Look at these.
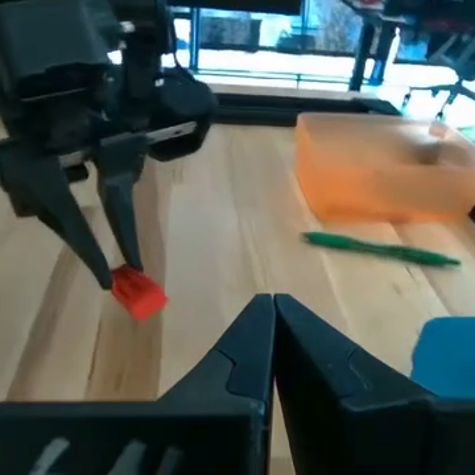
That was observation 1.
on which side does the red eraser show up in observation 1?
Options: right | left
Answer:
left
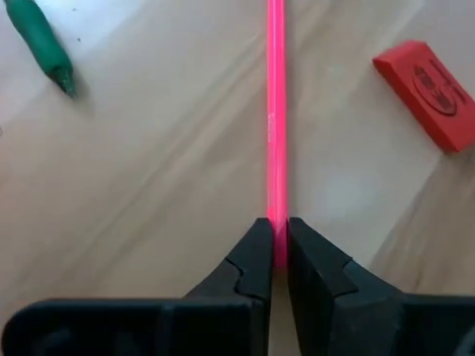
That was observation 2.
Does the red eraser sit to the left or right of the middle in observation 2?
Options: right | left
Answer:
right
